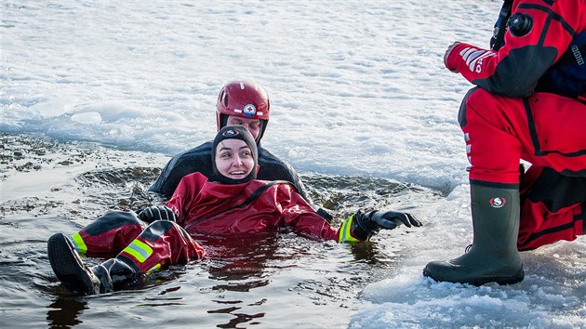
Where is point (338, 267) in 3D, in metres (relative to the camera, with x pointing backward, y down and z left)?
(-4.99, 0.61, -0.27)

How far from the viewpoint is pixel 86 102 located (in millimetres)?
10078

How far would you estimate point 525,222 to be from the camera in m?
4.76

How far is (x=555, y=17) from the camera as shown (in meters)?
4.07

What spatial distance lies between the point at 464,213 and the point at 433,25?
10174 millimetres

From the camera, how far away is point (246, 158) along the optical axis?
616 centimetres

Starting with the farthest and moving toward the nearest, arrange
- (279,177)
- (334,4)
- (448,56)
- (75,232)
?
(334,4)
(279,177)
(75,232)
(448,56)

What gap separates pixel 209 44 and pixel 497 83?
10.4 meters

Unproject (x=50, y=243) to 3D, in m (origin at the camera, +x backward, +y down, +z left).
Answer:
(-4.16, 0.39, 1.20)

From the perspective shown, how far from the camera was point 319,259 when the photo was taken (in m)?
5.18

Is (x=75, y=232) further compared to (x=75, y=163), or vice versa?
(x=75, y=163)

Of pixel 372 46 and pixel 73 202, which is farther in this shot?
pixel 372 46

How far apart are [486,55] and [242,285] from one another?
1763 mm

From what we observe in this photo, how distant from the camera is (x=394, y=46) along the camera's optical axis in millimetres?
14172

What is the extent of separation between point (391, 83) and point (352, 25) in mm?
4337

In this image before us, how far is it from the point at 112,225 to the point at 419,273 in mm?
1910

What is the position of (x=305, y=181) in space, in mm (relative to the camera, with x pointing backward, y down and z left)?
(-7602, 155, -113)

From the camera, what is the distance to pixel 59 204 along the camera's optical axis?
6.38m

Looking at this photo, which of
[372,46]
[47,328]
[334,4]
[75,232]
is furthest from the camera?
[334,4]

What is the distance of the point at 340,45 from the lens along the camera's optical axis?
46.9ft

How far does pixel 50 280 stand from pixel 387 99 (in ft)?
22.4

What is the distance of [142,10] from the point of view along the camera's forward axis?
56.3ft

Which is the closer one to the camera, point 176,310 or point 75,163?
point 176,310
